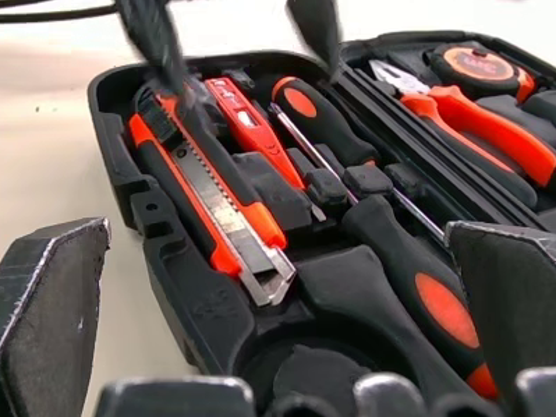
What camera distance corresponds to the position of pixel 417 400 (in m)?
0.051

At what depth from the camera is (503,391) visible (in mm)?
86

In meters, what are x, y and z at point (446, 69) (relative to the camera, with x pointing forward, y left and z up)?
(0.352, -0.105, 0.087)

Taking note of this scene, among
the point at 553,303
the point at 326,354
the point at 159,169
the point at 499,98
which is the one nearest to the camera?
the point at 553,303

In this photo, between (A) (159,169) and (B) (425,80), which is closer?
(A) (159,169)

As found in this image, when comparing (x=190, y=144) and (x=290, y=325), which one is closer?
(x=290, y=325)

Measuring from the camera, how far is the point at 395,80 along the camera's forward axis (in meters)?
0.340

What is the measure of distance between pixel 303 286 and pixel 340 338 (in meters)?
0.023

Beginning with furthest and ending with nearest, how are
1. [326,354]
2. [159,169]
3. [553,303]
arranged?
[159,169] > [326,354] > [553,303]

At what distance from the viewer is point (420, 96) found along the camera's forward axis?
315 millimetres

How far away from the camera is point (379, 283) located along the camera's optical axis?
20.2 cm

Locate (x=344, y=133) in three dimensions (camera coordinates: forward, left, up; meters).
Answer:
(0.282, -0.034, 0.038)

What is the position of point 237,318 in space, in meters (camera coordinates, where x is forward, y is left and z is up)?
(0.185, 0.014, -0.037)

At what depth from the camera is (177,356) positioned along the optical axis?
197 mm

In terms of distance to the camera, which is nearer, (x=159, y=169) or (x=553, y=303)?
(x=553, y=303)

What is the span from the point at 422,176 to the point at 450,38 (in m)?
0.172

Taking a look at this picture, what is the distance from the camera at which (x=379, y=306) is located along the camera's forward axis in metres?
0.193

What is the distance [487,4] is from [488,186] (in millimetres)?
384

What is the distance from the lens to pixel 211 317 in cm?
18.3

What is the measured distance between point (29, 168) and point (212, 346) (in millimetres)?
156

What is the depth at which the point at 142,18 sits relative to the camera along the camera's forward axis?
0.217 m

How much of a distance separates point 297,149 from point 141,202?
90 mm

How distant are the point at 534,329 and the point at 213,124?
0.224 meters
